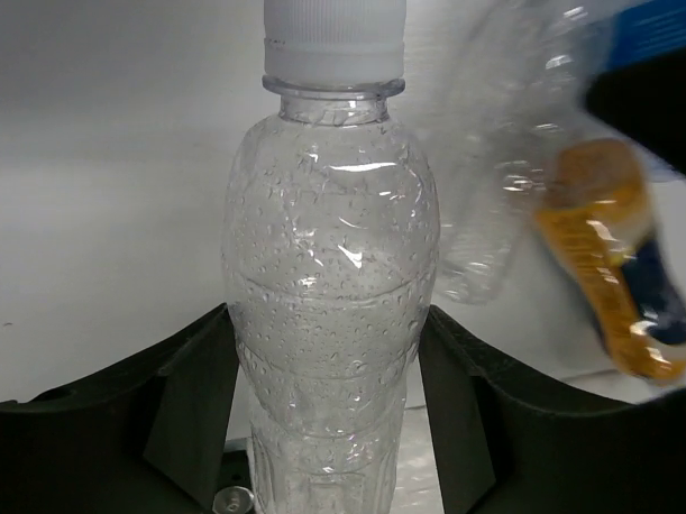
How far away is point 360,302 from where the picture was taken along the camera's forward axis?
4.99 inches

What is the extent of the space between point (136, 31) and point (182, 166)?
67 millimetres

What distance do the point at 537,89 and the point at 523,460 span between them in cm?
26.6

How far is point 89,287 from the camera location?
252 millimetres

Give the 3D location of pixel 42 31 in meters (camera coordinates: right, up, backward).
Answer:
(-0.141, 0.106, -0.207)

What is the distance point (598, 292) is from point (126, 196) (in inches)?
11.59

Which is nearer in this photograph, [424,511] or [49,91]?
[49,91]

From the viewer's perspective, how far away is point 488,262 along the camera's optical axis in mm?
308

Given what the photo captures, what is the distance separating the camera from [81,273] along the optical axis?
0.248 meters

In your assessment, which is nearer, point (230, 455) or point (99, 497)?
point (99, 497)

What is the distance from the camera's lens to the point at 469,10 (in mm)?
247

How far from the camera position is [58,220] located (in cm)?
23.6

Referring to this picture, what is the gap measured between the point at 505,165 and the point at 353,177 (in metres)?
0.193

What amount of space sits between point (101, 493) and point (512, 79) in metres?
0.283

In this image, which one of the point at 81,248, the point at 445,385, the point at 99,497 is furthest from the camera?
the point at 81,248

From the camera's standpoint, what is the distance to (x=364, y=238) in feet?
0.413

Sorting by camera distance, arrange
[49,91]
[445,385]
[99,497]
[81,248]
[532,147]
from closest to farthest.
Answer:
[99,497]
[445,385]
[49,91]
[81,248]
[532,147]

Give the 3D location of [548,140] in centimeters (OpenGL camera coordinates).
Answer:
(13.4, 7.6, -28.5)

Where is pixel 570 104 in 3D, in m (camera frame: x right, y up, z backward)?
(0.146, 0.097, -0.279)

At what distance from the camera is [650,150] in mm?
154

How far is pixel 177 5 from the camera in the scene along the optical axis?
21.6 cm

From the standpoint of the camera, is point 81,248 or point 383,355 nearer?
point 383,355

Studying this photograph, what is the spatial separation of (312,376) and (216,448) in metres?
0.034
